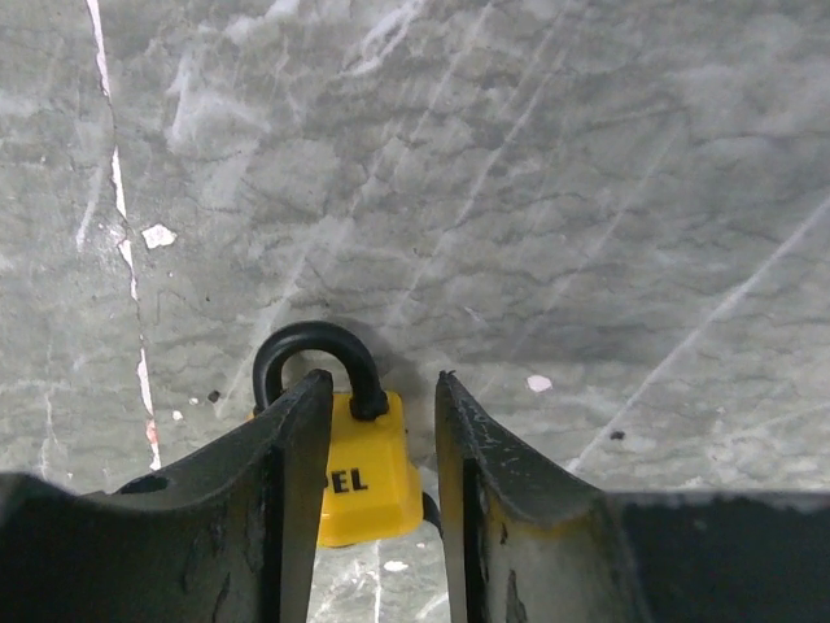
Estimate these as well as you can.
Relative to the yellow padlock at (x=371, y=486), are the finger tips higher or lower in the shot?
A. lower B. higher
B
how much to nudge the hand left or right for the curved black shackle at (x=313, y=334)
1.9 cm left.
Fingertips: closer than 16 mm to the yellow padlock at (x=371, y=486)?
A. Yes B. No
B
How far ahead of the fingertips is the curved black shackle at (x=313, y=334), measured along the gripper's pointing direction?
1.1 cm.
